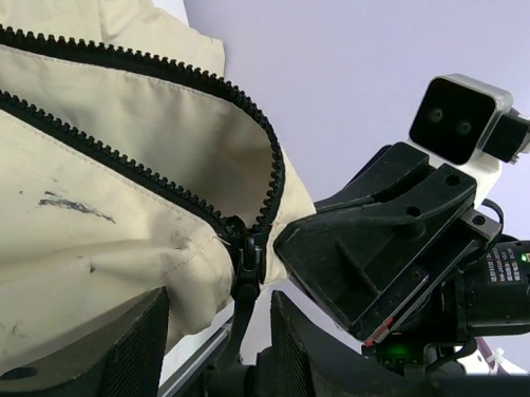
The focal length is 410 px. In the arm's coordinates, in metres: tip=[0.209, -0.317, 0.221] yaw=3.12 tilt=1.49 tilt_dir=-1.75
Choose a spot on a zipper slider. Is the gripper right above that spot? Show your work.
Zipper slider: at (246, 268)
Spot straight below the gripper: (217, 296)
Gap right in the image ≈ 0.002 m
Gap up in the image ≈ 0.010 m
Image right, in the arm's axes = (cos(yaw), sin(yaw)) = (cos(3.12), sin(3.12)) = (-1.000, 0.022)
Image up, in the arm's axes = (-sin(yaw), cos(yaw)) = (-0.022, -1.000)
Move = gap right × image right + gap up × image up = 0.002 × (-1.000, 0.022) + 0.010 × (-0.022, -1.000) = (-0.002, -0.010) m
New position = tip + move = (0.209, -0.317) + (-0.002, -0.010) = (0.207, -0.327) m
Length of the move = √((-0.002)² + (-0.010)²) = 0.010 m
Lined up (within 0.02 m)? 0.010 < 0.02, so yes
